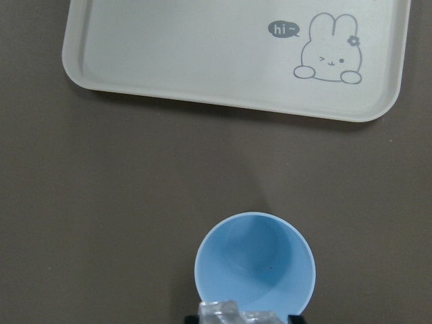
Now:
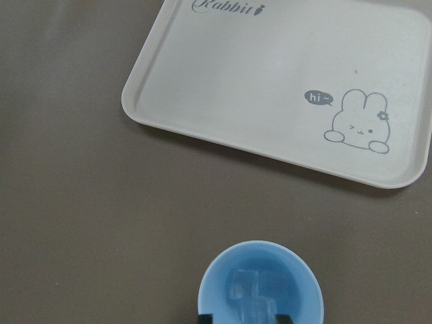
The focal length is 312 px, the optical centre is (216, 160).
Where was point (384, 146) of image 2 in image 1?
[356, 76]
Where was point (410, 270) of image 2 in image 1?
[386, 197]
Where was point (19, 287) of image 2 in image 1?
[14, 279]
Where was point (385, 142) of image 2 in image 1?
[357, 71]
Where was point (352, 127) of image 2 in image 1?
[322, 58]
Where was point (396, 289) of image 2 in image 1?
[375, 216]
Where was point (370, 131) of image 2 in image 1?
[342, 60]
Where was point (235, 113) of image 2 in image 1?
[196, 61]
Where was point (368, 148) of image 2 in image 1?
[341, 80]
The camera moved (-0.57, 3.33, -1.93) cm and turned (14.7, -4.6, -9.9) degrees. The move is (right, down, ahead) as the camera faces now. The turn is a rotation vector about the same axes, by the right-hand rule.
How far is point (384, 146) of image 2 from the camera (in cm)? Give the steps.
In image 1: (356, 76)
Lens distortion: small
Without the rotation = (356, 76) rotated by (-14.7, 4.6, 9.9) degrees = (389, 184)
Disparity in y = 184 - 146 = 38 px
Pixels from centre = 184 - 160 = 24 px
Depth = (focal length * move down - pixels from centre * move ahead) / disparity = (312 * 3.33 - 24 * (-1.93)) / 38 = (1038.96 - (-46.32)) / 38 = 1085.28 / 38 = 28.6 cm
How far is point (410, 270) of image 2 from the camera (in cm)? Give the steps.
In image 1: (386, 197)
Lens distortion: small
Without the rotation = (386, 197) rotated by (-14.7, 4.6, 9.9) degrees = (418, 323)
Disparity in y = 323 - 270 = 53 px
Pixels from centre = 323 - 160 = 163 px
Depth = (focal length * move down - pixels from centre * move ahead) / disparity = (312 * 3.33 - 163 * (-1.93)) / 53 = (1038.96 - (-314.59)) / 53 = 1353.55 / 53 = 25.5 cm
